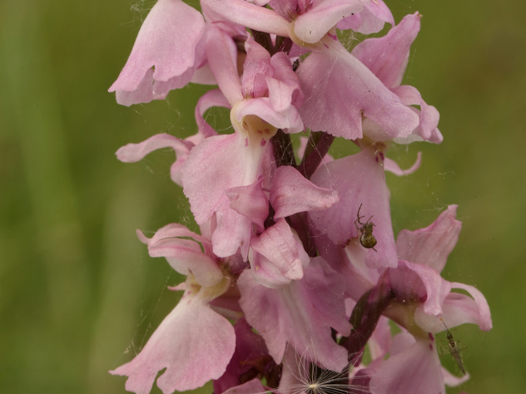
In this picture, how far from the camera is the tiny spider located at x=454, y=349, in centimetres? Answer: 12.1 centimetres
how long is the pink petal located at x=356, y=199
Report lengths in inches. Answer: 0.4 inches
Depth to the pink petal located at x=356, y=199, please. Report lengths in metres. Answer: 0.116 metres
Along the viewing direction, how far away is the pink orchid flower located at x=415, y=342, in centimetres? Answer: 12.3 centimetres
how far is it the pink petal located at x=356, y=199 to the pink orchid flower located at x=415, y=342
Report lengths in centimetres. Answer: 1.6 centimetres
